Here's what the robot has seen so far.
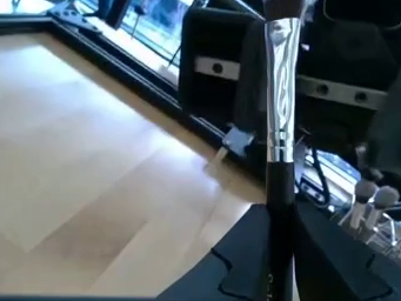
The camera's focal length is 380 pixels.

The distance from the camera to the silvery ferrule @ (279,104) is 10.2 cm.
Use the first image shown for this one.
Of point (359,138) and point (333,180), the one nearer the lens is point (359,138).
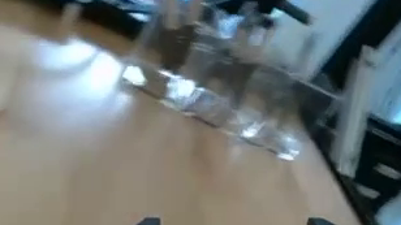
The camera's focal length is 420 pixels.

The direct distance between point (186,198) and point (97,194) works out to 7.0 cm.
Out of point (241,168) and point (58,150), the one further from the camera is point (241,168).
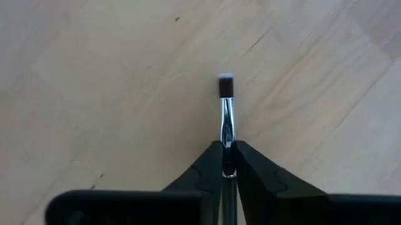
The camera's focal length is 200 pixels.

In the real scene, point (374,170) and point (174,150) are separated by 9.6 cm, point to point.
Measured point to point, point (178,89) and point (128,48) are 2.7 cm apart.
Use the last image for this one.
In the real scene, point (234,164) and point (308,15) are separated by 7.4 cm, point to point.
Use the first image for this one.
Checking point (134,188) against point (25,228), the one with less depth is point (25,228).
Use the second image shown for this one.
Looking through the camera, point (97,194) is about 25.2 cm away.
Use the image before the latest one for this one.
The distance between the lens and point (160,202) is 27.8 cm.
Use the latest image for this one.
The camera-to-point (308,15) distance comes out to 8.9 cm.
